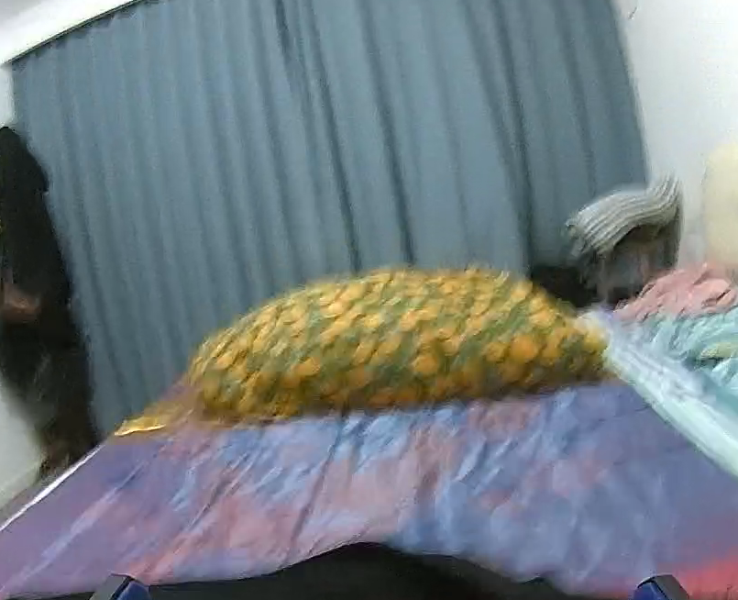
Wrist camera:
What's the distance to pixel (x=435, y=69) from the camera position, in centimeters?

247.1

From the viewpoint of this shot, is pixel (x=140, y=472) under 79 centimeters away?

No.

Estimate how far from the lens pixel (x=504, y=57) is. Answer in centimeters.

247.2

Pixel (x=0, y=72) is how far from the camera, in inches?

101.1

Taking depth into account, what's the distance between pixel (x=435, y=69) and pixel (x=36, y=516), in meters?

2.345

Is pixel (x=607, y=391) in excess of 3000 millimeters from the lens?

No.

